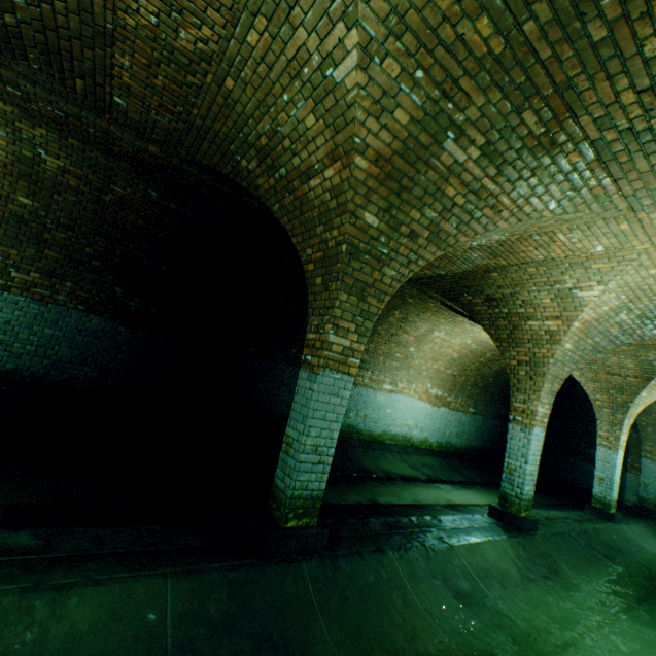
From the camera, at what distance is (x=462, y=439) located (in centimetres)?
1340

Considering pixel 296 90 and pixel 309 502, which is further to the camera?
pixel 309 502

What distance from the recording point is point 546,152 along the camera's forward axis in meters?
3.07

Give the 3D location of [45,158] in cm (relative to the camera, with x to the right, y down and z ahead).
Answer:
(-449, -270, 526)

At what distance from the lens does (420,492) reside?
28.4 ft

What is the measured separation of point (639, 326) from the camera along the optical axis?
6078 millimetres

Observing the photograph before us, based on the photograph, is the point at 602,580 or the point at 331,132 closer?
the point at 331,132

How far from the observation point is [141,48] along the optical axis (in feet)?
10.4

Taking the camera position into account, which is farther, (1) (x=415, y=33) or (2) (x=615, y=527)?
(2) (x=615, y=527)

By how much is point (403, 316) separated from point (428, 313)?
0.73 m

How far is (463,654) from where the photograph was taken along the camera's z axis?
3.01 meters

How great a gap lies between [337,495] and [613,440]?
314 inches

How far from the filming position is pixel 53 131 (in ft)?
16.1

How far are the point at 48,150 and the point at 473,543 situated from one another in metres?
8.80

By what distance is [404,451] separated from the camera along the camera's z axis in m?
11.3

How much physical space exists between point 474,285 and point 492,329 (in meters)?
1.07

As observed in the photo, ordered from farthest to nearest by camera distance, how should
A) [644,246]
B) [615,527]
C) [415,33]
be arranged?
[615,527] > [644,246] > [415,33]

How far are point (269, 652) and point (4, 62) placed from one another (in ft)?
21.4

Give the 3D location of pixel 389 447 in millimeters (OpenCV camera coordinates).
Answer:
(2068, 3979, 10947)

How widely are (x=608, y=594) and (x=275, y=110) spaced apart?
807 cm

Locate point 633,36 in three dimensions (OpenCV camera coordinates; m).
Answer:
(1.89, -1.80, 2.03)

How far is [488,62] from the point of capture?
244cm

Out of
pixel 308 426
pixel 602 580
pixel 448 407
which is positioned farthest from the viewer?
pixel 448 407
